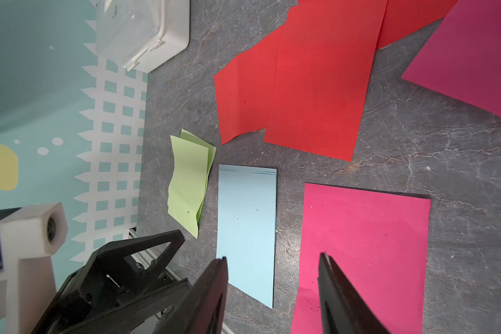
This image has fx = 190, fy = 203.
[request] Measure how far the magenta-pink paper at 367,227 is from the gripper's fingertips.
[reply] 19.2 cm
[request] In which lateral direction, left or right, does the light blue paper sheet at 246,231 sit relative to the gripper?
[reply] left
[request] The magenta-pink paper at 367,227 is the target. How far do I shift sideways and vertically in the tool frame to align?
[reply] right by 12.3 cm and down by 8.4 cm
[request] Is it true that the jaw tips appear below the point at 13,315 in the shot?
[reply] no
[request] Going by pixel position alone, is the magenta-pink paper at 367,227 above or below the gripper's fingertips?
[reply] above
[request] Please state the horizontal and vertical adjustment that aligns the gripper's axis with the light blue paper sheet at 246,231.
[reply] left by 4.6 cm and down by 17.6 cm
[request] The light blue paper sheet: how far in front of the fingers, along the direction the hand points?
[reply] 20.9 cm
